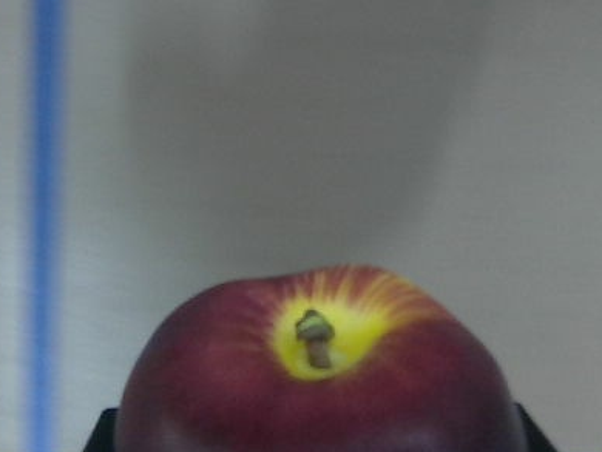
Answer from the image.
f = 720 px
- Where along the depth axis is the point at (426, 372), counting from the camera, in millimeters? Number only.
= 137
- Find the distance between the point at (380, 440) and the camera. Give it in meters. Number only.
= 0.126
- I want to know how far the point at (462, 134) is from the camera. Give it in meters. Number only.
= 0.262
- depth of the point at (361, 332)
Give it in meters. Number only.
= 0.149
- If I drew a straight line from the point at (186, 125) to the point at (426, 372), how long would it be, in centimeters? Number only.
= 14.0
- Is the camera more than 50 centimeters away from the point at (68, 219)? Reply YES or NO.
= NO
